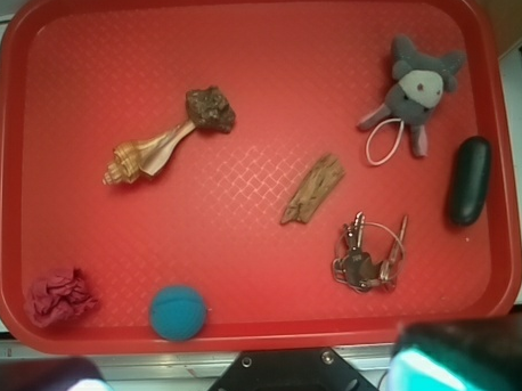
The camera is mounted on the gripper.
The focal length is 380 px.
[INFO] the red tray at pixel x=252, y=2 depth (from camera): 30.4 cm
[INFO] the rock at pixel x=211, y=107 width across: 3.5 cm
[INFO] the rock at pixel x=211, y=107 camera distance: 27.7 cm
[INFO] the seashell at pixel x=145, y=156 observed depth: 27.8 cm
